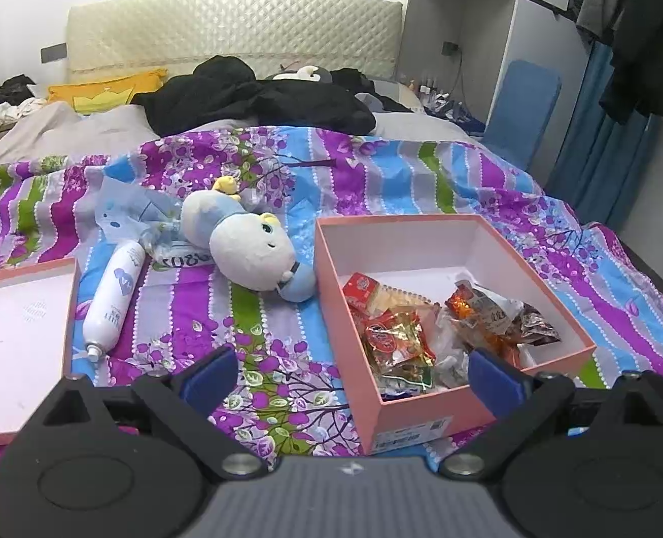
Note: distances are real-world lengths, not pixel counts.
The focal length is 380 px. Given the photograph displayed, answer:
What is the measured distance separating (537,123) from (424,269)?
136.5cm

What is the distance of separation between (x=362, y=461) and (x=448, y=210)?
87.8cm

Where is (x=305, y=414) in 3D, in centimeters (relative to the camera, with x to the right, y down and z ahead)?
(-3.3, 17.7, 43.8)

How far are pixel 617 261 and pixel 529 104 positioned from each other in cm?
119.2

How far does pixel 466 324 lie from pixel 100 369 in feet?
1.705

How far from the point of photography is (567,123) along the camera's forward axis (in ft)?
6.566

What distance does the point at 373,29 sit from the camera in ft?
5.762

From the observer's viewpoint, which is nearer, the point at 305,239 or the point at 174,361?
the point at 174,361

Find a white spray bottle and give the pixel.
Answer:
(113, 295)

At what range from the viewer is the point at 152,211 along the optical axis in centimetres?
63.0

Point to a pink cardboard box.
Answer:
(527, 273)

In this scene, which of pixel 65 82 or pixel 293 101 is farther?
pixel 65 82

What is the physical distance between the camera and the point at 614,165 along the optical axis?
70.01 inches

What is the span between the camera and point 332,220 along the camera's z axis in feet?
1.932

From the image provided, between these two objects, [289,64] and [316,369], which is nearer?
[316,369]

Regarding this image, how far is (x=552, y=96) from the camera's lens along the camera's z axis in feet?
4.649

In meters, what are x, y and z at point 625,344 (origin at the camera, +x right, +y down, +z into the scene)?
(0.548, 0.147, 0.544)

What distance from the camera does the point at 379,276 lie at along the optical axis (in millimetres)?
665

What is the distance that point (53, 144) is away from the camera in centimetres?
82.1
